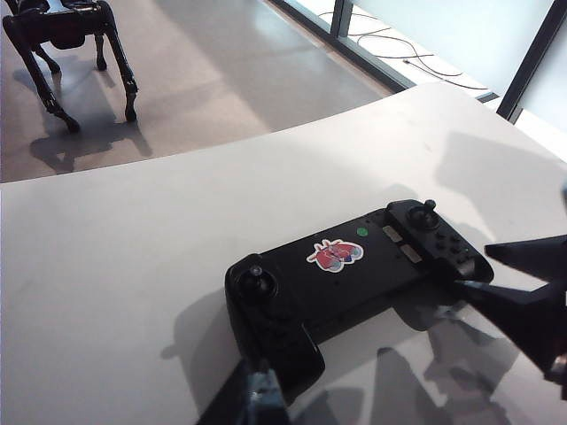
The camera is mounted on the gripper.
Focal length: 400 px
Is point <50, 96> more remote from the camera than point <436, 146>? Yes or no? yes
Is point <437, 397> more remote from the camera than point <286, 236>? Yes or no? no
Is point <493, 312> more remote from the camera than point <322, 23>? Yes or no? no
